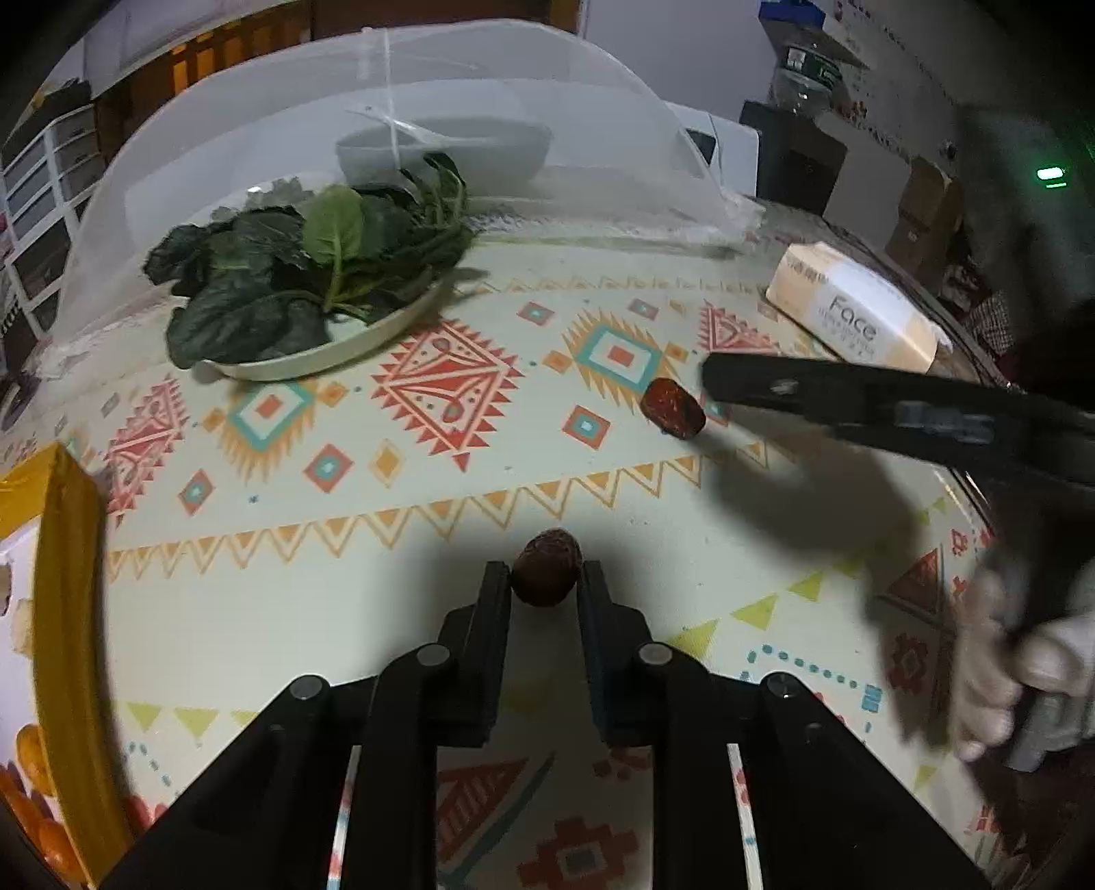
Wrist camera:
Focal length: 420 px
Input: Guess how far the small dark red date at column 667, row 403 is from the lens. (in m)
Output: About 0.174 metres.
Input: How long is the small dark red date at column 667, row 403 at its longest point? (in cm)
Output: Approximately 3.0 centimetres.
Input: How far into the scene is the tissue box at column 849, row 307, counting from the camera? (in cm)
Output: That's 22.0 centimetres.
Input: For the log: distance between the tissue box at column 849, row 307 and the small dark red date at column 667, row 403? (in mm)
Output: Straight line: 184 millimetres.
